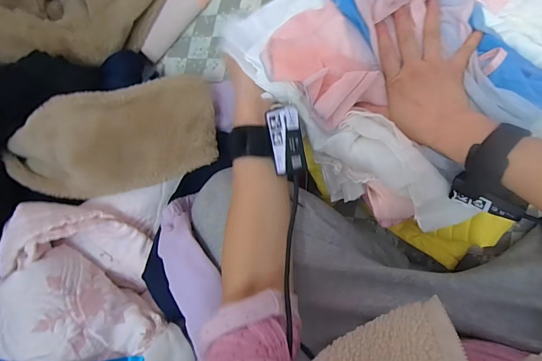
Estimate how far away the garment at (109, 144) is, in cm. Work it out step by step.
Edges: (3, 160), (216, 122)
True size: about 29.3 cm
Size in pixels = sqrt((216 - 3)^2 + (160 - 122)^2) = 216 px
Focal length: about 350 px
Depth = focal length * true size / size in pixels = 350 * 29.3 / 216 = 47.5 cm
